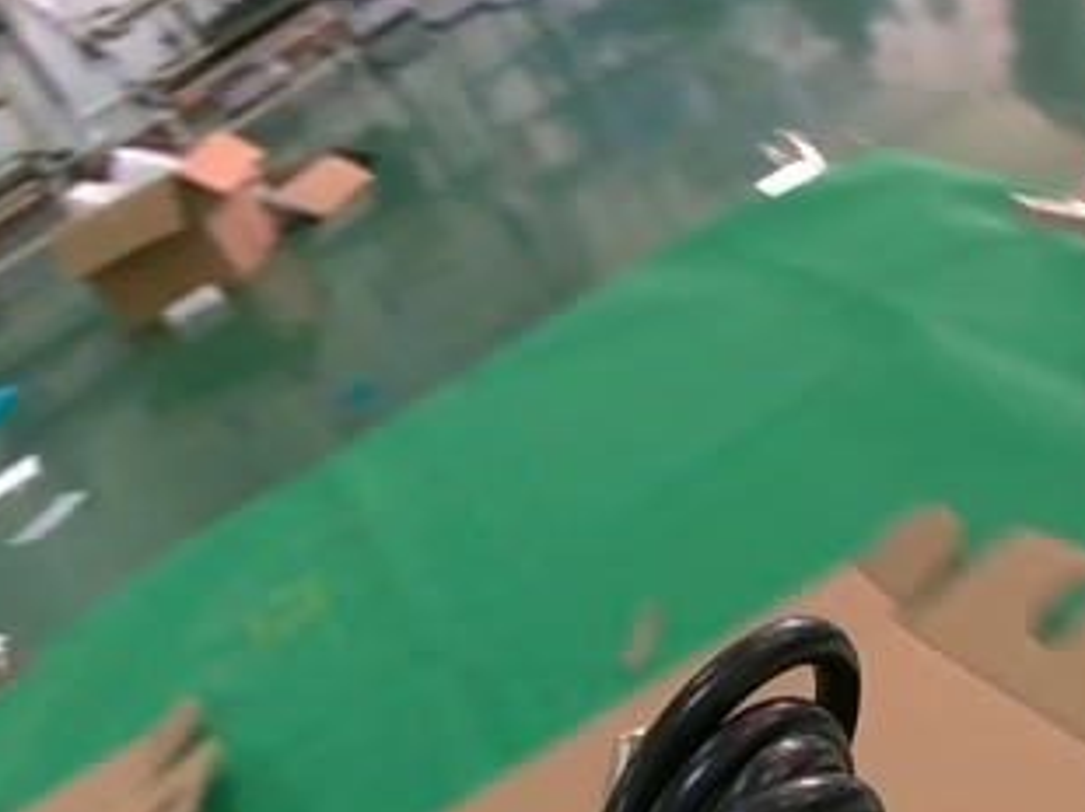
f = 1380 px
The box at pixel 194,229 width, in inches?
13.1
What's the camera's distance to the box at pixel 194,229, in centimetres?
420.2
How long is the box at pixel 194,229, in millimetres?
617
